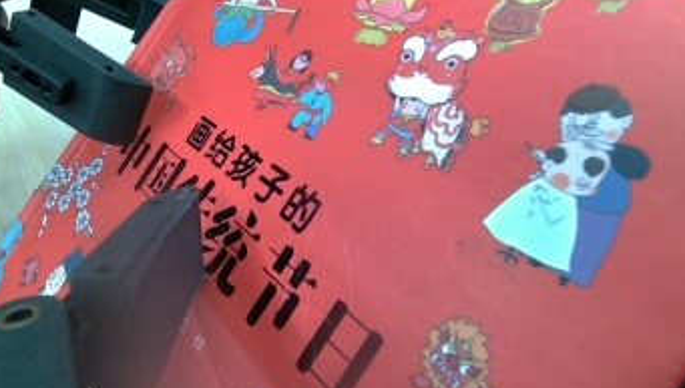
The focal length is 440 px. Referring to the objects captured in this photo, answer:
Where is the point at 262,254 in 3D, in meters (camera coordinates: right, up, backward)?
(-0.016, -0.012, -0.085)

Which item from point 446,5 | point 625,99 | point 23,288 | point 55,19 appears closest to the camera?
point 625,99

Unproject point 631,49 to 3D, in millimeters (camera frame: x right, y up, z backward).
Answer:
(43, 22, -67)

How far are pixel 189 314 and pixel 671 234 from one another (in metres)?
0.078

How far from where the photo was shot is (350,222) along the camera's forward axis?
79mm

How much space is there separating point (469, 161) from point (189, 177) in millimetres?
68

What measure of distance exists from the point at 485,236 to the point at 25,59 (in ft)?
0.408

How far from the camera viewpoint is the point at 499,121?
0.073m

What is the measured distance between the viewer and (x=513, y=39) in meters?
0.077

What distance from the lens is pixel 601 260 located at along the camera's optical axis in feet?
0.196

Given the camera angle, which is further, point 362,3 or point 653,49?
point 362,3

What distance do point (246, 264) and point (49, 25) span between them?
96mm

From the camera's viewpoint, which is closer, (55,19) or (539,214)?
(539,214)

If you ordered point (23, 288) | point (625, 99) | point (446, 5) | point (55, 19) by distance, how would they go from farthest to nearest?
point (55, 19) → point (23, 288) → point (446, 5) → point (625, 99)

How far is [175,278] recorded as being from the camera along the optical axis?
0.248ft

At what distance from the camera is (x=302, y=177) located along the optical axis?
87mm

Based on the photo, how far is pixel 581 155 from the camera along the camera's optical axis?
65 mm

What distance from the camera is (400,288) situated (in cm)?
7.1

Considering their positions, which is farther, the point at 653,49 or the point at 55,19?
the point at 55,19

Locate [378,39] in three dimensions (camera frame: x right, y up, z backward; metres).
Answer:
(0.007, 0.032, -0.090)

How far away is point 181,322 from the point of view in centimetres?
8.1

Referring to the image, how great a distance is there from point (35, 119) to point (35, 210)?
19.0 centimetres
